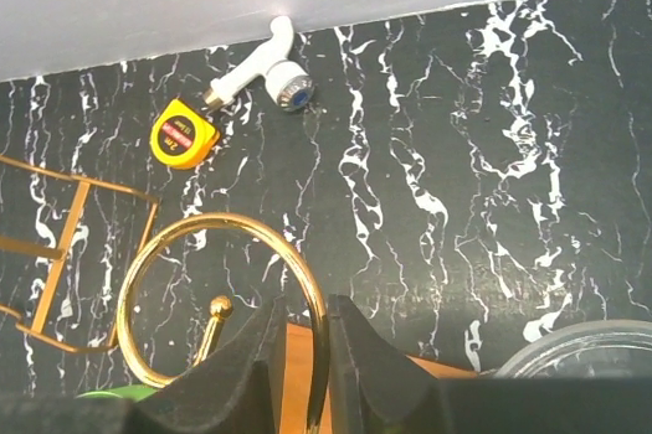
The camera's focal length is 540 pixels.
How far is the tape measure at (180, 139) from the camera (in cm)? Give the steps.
Actual span ≈ 5.7 cm
Edges: (162, 163), (199, 114)
Span in the image = sqrt((199 - 162)^2 + (163 - 114)^2) = 61 px
Distance = focal length * actual span / span in the image = 540 * 5.7 / 61 = 50.5 cm
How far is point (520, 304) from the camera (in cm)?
43.2
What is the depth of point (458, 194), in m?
0.46
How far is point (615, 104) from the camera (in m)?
0.43
